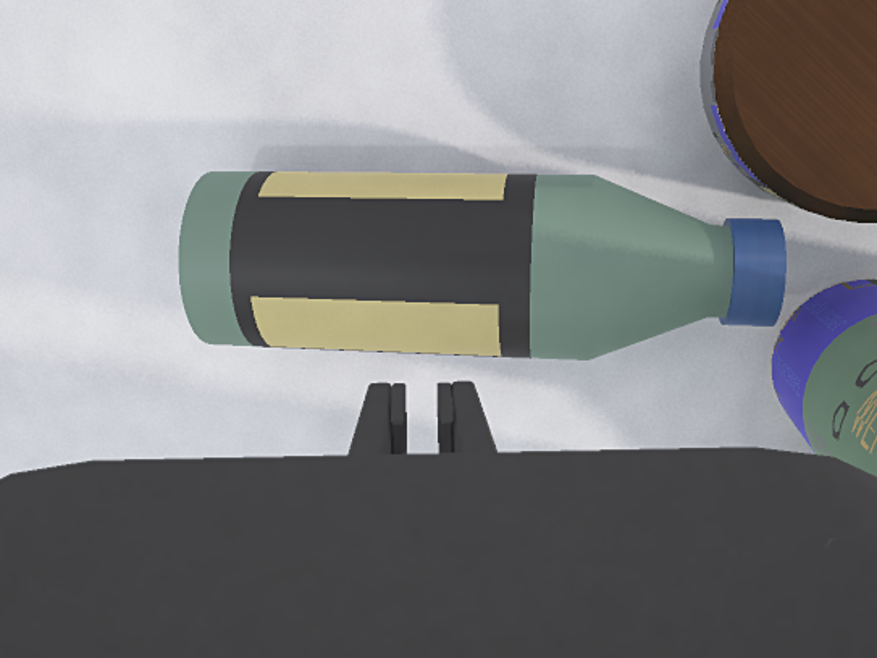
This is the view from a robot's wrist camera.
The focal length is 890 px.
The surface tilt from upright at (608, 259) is 63°.
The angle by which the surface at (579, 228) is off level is 32°.
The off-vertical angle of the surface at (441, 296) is 80°.
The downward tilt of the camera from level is 74°.
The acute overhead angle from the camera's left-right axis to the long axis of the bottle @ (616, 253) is 0°.
